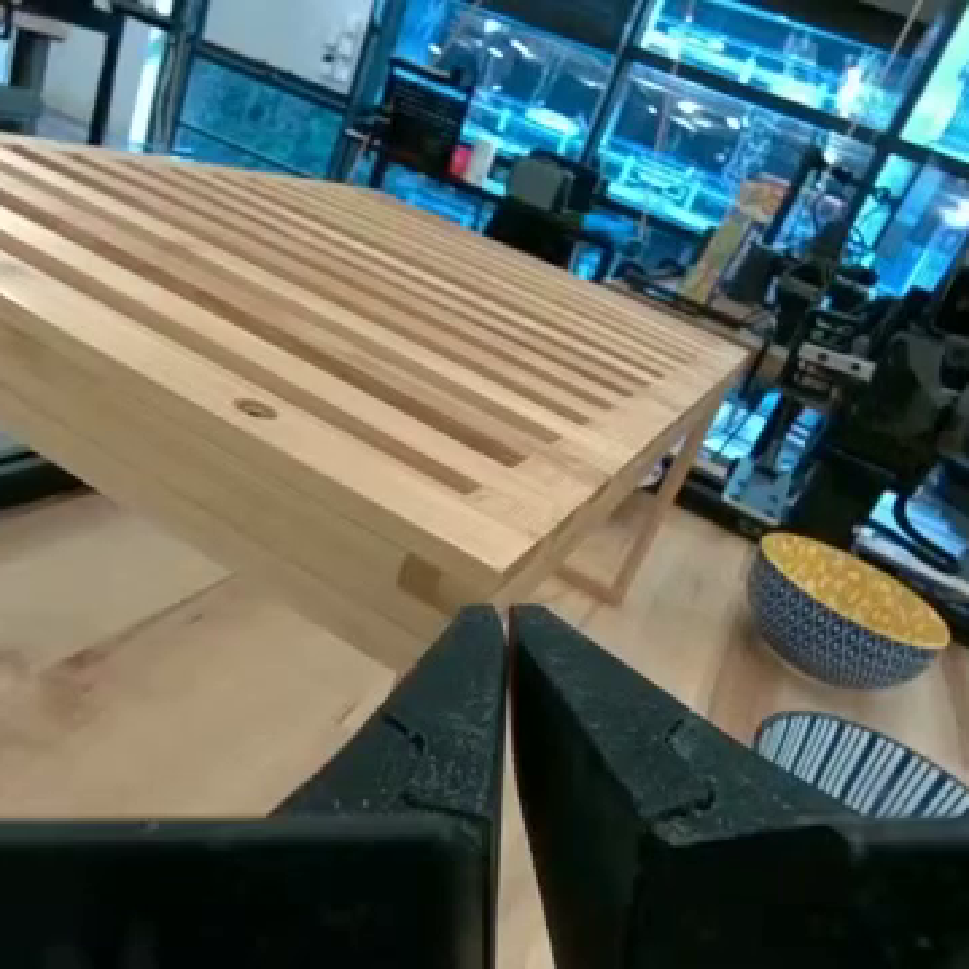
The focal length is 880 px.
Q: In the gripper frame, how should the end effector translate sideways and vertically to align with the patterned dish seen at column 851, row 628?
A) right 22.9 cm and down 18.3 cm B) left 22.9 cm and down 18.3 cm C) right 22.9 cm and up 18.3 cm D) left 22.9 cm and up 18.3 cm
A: A)
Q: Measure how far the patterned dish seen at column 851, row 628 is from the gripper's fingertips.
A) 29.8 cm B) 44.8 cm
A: B)
